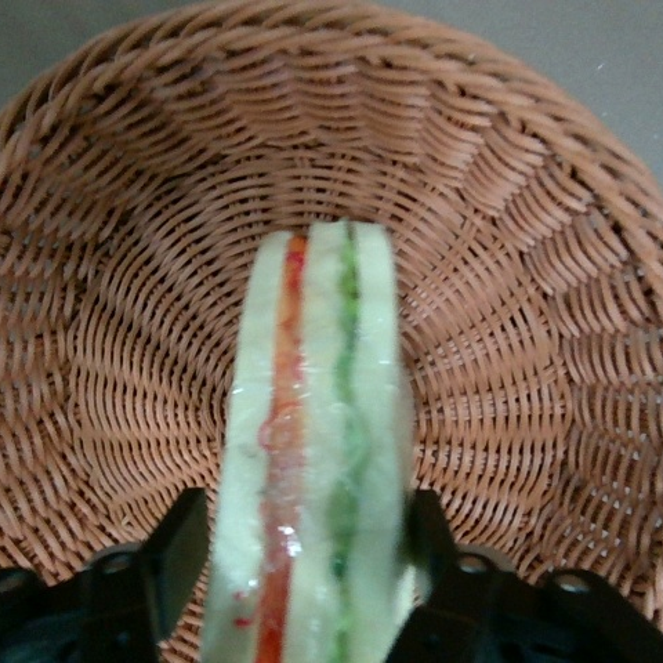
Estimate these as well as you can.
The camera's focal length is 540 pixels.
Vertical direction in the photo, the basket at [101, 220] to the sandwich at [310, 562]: down.
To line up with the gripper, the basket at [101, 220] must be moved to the right in this image.
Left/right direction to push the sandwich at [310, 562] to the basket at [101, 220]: left.
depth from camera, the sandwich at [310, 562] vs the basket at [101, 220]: closer
